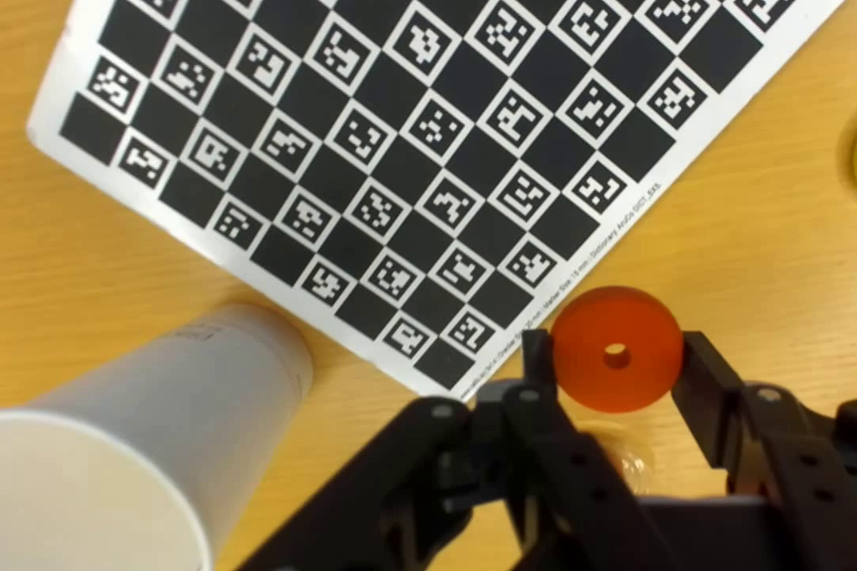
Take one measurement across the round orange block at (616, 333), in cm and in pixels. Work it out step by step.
Physical span ~ 3.5 cm
Edge pixels: (614, 287), (621, 412)
Span in the image = sqrt((621 - 614)**2 + (412 - 287)**2) = 125 px
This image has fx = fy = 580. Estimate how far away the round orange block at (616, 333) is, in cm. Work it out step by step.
Distance = focal length * physical span / span in the image = 580 * 3.5 / 125 = 16.2 cm
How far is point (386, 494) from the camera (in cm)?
9.4
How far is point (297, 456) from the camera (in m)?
0.291
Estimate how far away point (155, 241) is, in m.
0.253
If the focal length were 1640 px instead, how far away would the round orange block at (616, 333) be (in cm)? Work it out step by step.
Distance = focal length * physical span / span in the image = 1640 * 3.5 / 125 = 45.9 cm
